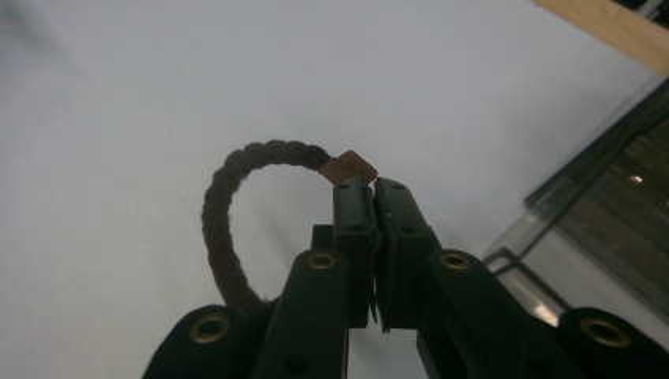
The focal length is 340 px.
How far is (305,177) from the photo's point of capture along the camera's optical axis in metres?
0.199

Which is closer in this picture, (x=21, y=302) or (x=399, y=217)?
(x=399, y=217)

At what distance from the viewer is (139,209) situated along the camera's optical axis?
0.612ft

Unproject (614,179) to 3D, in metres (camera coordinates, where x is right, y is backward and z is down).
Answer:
(0.168, -0.204, -0.006)

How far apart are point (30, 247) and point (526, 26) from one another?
36.0 cm

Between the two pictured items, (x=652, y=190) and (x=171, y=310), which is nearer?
(x=171, y=310)

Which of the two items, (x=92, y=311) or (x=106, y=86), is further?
(x=106, y=86)

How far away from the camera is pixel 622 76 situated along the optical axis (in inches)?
9.72

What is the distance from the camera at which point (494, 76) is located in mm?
243

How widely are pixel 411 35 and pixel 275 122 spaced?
0.426 ft

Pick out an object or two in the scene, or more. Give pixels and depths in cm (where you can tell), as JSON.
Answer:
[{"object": "small brown tag", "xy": [349, 168], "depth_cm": 9.6}, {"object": "rope ring", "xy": [226, 202]}]

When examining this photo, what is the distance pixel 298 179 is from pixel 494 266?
0.115 metres

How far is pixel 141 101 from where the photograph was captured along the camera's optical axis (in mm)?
223

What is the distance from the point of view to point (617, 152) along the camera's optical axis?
21.4 cm

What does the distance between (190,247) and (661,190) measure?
0.272 m

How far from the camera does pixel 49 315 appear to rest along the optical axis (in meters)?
0.160

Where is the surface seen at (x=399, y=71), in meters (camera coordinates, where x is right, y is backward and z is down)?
(0.047, -0.242, -0.083)

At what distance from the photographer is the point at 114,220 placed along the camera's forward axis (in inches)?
7.20
